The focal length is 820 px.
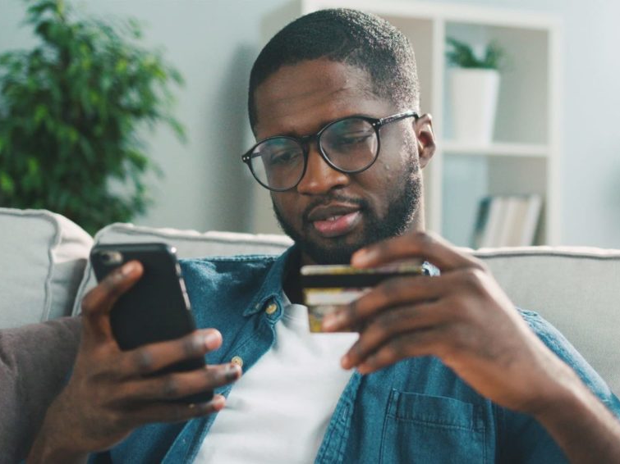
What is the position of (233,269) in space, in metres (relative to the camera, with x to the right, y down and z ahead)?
(-0.13, 0.06, 1.35)

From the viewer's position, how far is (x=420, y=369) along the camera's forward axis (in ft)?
3.54

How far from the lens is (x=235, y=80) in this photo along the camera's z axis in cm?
295

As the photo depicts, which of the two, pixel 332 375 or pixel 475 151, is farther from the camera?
pixel 475 151

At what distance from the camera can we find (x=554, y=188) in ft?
9.59

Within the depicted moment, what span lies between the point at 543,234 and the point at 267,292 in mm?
1942

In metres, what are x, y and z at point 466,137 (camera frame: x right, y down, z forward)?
(0.56, -0.34, 2.93)

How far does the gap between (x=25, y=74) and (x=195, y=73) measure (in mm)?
627

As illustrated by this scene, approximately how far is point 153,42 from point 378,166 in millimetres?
1856

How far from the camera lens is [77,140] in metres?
2.41

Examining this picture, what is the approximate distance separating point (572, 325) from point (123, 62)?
1690 mm

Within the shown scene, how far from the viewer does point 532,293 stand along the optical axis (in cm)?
128

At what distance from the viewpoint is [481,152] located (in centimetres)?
291

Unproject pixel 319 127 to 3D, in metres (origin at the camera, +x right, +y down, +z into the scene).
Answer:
(0.01, -0.15, 1.21)

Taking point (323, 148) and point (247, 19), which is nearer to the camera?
point (323, 148)

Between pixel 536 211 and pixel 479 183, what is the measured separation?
0.37 metres

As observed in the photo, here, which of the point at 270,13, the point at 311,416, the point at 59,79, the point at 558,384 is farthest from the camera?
the point at 270,13

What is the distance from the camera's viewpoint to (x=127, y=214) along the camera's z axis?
2.60 meters

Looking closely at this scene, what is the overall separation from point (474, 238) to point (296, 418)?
222 centimetres

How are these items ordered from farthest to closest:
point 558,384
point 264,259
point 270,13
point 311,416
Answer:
point 270,13, point 264,259, point 311,416, point 558,384

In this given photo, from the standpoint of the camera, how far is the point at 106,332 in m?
0.80

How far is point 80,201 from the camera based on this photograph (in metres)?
2.48

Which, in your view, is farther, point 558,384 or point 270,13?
point 270,13
